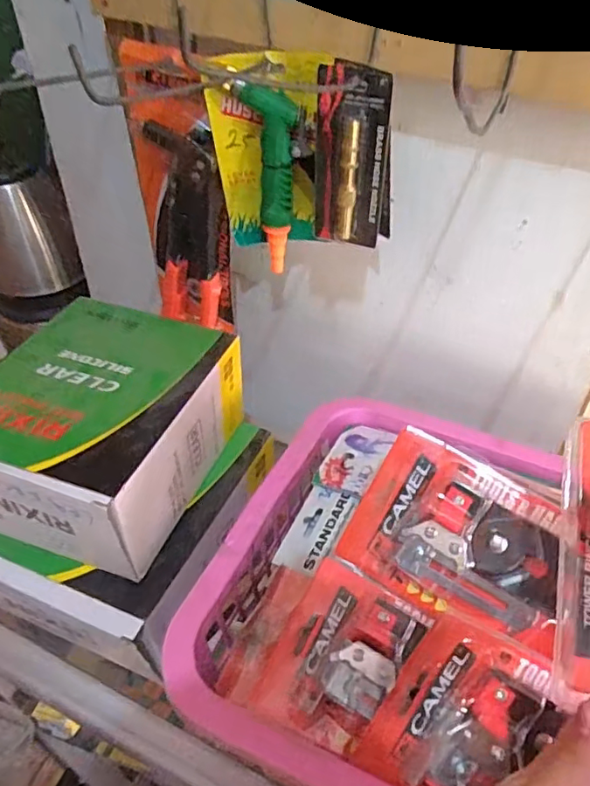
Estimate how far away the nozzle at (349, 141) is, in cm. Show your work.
Opposite edges: (355, 62), (350, 244)
Physical span across the view ~ 15.1 cm
Apparent span = sqrt((355 - 350)**2 + (244 - 62)**2) = 182 px
Focal length ~ 560 px
Depth = focal length * physical span / apparent span = 560 * 15.1 / 182 = 46.5 cm
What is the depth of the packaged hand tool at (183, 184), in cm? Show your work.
Opposite edges: (155, 43), (205, 325)
Physical span across the view ~ 29.9 cm
Apparent span = sqrt((205 - 155)**2 + (325 - 43)**2) = 286 px
Depth = focal length * physical span / apparent span = 560 * 29.9 / 286 = 58.5 cm
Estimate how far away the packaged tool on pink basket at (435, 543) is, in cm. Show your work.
Opposite edges: (338, 540), (553, 651)
Physical span across the view ~ 15.8 cm
Apparent span = sqrt((553 - 338)**2 + (651 - 540)**2) = 242 px
Depth = focal length * physical span / apparent span = 560 * 15.8 / 242 = 36.6 cm
